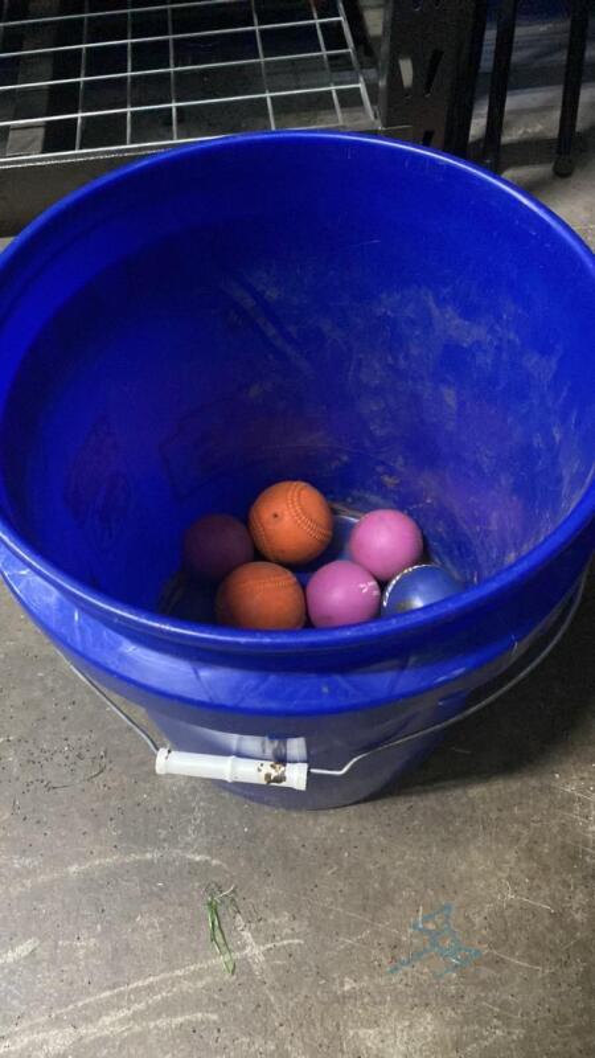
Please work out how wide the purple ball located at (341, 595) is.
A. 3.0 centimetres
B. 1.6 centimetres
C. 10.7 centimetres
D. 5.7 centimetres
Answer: D
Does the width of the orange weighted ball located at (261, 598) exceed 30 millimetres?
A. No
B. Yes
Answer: B
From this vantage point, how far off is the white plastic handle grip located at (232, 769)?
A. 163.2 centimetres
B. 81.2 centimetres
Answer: B
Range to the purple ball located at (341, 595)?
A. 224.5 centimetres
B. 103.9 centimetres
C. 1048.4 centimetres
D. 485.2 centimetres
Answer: B
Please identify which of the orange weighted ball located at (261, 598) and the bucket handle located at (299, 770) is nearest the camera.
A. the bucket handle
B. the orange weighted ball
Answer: A
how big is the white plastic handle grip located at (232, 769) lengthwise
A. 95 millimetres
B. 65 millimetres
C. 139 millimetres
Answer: A
